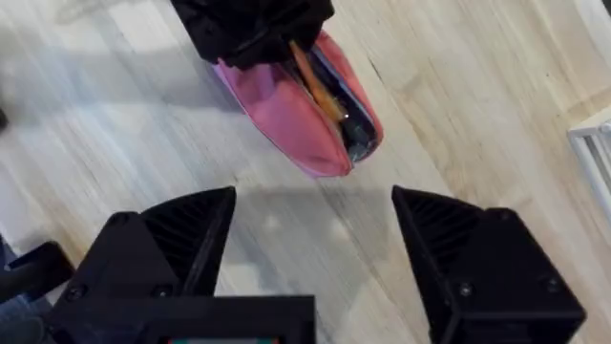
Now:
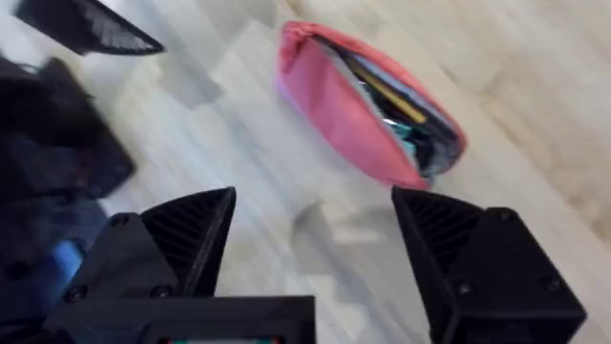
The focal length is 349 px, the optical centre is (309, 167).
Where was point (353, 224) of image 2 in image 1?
[269, 207]
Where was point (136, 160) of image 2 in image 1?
[10, 114]
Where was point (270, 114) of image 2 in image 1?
[189, 82]
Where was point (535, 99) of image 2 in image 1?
[442, 104]
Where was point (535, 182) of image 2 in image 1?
[433, 177]
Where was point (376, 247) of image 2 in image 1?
[290, 230]
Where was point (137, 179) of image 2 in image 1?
[10, 138]
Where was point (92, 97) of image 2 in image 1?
out of view
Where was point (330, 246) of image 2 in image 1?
[244, 227]
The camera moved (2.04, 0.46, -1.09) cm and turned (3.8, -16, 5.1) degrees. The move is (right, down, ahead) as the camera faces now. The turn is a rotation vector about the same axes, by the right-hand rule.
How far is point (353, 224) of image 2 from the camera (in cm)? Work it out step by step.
Same point in image 1: (269, 207)
Lens distortion: small
With the camera's turn undone = (269, 207) rotated by (-3.8, 16, -5.1) degrees = (372, 230)
Disparity in x = 372 − 353 = 19 px
Pixels from centre = 372 − 309 = 63 px
Depth = (focal length × move right − pixels from centre × move ahead) ÷ disparity = (349 × 2.04 − 63 × (-1.09)) ÷ 19 = (711.96 − (-68.67)) ÷ 19 = 780.63 ÷ 19 = 41.1 cm
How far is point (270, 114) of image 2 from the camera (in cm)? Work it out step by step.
Same point in image 1: (189, 82)
Lens distortion: small
With the camera's turn undone = (189, 82) rotated by (-3.8, 16, -5.1) degrees = (286, 116)
Disparity in x = 286 − 270 = 16 px
Pixels from centre = 286 − 309 = -23 px
Depth = (focal length × move right − pixels from centre × move ahead) ÷ disparity = (349 × 2.04 − (-23) × (-1.09)) ÷ 16 = (711.96 − 25.07) ÷ 16 = 686.89 ÷ 16 = 42.9 cm
